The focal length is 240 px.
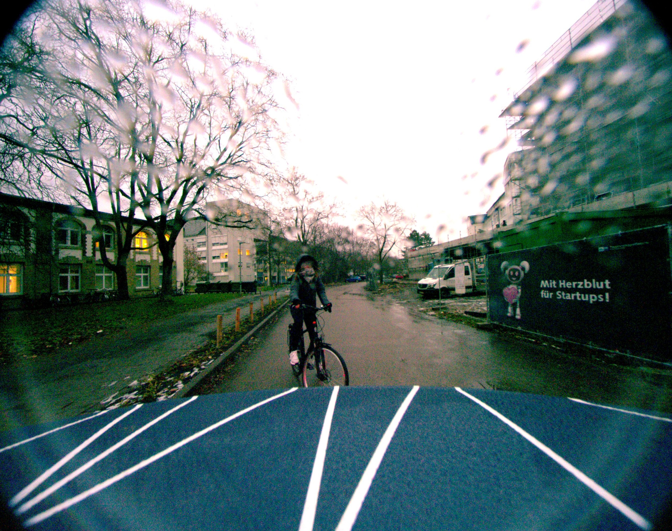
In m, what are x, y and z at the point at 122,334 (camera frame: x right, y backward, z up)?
(-6.48, -7.11, -2.01)

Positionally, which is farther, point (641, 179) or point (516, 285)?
point (641, 179)

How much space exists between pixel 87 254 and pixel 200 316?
1801 centimetres

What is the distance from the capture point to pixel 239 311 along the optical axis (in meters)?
11.0

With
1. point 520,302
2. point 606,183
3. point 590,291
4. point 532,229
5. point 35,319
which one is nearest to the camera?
point 590,291

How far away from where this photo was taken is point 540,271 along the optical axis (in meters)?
4.82

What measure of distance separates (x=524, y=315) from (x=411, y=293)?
1581cm

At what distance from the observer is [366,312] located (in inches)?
424

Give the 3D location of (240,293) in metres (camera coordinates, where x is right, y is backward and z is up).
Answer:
(-9.42, -22.95, -2.48)

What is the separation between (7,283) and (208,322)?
1910 cm

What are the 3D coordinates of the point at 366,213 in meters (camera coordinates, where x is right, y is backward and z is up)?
(3.91, -31.56, 7.34)

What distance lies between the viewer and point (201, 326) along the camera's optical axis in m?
7.76

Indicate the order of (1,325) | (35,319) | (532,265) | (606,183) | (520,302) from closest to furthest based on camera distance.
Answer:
(532,265)
(520,302)
(1,325)
(35,319)
(606,183)

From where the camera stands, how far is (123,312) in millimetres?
11357

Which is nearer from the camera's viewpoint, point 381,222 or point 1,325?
point 1,325

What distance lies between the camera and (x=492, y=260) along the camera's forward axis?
6191 millimetres

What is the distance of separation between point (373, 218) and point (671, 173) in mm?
23642

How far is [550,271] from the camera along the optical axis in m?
4.60

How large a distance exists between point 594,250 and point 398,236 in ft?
84.2

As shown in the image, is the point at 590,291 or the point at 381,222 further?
the point at 381,222

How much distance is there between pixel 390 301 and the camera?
15387 mm

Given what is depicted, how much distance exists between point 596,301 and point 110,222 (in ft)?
99.2

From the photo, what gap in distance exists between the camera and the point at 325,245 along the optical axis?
1272 inches
